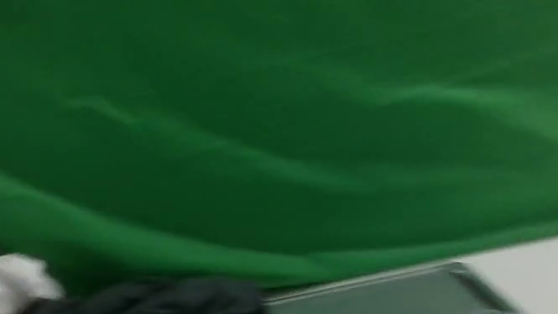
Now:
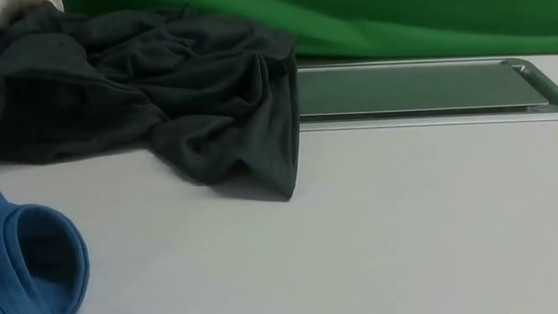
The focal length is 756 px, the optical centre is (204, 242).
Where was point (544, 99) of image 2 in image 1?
[486, 305]
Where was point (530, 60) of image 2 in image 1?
[467, 262]
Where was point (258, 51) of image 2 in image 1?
[232, 310]
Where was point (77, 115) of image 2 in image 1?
out of view
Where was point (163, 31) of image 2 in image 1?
[147, 307]
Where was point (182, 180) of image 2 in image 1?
out of view
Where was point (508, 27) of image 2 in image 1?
[441, 238]
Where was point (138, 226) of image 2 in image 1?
out of view
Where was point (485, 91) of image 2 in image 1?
[433, 303]
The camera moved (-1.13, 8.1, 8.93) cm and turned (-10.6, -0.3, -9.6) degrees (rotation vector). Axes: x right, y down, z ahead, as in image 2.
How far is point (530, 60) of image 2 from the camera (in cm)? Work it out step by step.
In image 1: (467, 262)
Lens distortion: small
Without the rotation = (467, 262) rotated by (10.6, 0.3, 9.6) degrees = (478, 166)
Disparity in y = 166 - 60 = 106 px
Pixels from centre = 166 - 242 = -76 px
Depth = (focal length * move down - pixels from centre * move ahead) / disparity = (756 * 8.1 - (-76) * 8.93) / 106 = (6123.6 - (-678.68)) / 106 = 6802.28 / 106 = 64.2 cm
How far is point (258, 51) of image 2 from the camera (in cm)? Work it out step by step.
In image 1: (232, 310)
Lens distortion: small
Without the rotation = (232, 310) rotated by (10.6, 0.3, 9.6) degrees = (236, 174)
Disparity in y = 174 - 51 = 123 px
Pixels from centre = 174 - 242 = -68 px
Depth = (focal length * move down - pixels from centre * move ahead) / disparity = (756 * 8.1 - (-68) * 8.93) / 123 = (6123.6 - (-607.24)) / 123 = 6730.84 / 123 = 54.7 cm
